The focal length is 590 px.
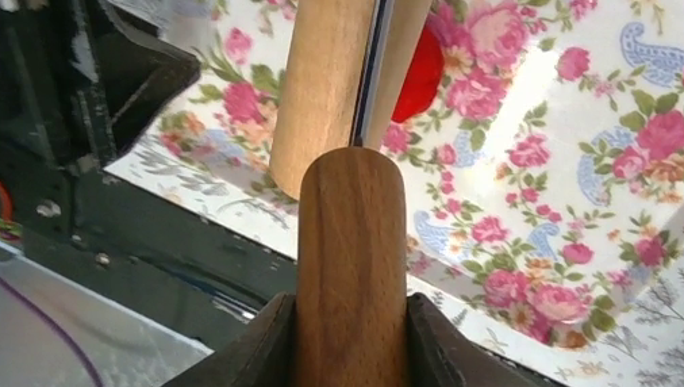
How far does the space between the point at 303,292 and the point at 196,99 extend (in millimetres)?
260

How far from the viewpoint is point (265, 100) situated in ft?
1.141

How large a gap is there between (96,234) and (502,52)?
32.8cm

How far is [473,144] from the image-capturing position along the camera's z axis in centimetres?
31.6

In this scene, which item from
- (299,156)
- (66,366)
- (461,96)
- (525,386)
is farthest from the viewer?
(66,366)

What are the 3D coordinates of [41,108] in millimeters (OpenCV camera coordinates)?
(-120, -33, 237)

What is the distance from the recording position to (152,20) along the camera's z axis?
0.352 meters

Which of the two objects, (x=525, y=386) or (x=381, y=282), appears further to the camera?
(x=381, y=282)

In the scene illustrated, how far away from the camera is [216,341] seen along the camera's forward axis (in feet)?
1.504

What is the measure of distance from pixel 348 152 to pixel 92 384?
1.659 ft

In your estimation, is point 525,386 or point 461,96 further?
point 461,96

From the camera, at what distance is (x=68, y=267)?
0.479 metres

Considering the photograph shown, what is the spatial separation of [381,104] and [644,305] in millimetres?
230

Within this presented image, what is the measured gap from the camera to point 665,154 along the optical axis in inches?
11.24

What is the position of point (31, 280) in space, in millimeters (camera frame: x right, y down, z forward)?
(-269, 76, 504)

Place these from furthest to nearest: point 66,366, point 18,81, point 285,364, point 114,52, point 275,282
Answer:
point 66,366 > point 275,282 > point 114,52 > point 18,81 > point 285,364

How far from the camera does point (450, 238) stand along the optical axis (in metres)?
0.348

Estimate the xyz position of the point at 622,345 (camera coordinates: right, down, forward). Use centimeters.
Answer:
(17.0, 9.2, 34.5)

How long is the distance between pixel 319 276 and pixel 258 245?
0.921 feet

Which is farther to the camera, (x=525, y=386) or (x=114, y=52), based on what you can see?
(x=114, y=52)

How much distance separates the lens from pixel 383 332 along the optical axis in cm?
11.8

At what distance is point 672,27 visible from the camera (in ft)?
0.855

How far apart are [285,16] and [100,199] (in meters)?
0.212
